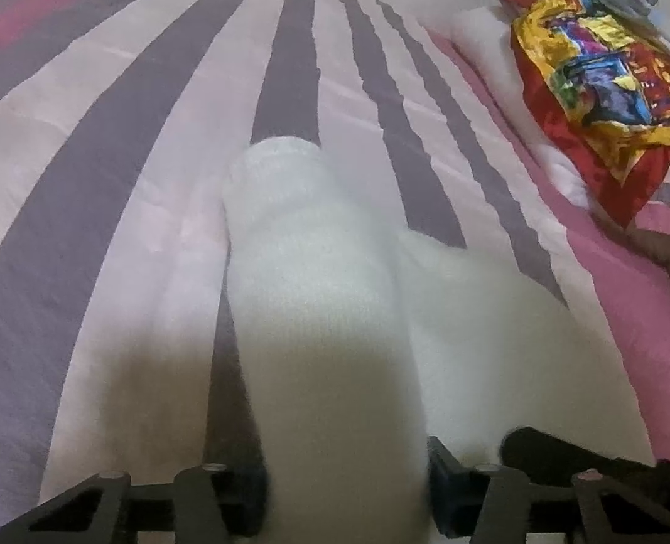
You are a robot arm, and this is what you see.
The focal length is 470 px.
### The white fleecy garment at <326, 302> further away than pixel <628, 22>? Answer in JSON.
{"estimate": false}

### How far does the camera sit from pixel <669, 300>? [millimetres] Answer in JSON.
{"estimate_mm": 521}

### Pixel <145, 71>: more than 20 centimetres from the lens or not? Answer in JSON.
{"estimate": true}

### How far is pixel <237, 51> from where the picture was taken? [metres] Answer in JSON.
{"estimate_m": 0.396}

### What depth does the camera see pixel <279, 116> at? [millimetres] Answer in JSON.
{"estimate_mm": 332}

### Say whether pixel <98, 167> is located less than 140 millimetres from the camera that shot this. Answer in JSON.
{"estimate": false}

